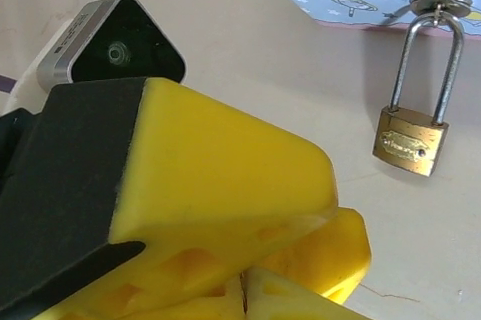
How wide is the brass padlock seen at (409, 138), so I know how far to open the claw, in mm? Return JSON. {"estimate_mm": 24}
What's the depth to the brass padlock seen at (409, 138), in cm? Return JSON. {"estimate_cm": 18.3}
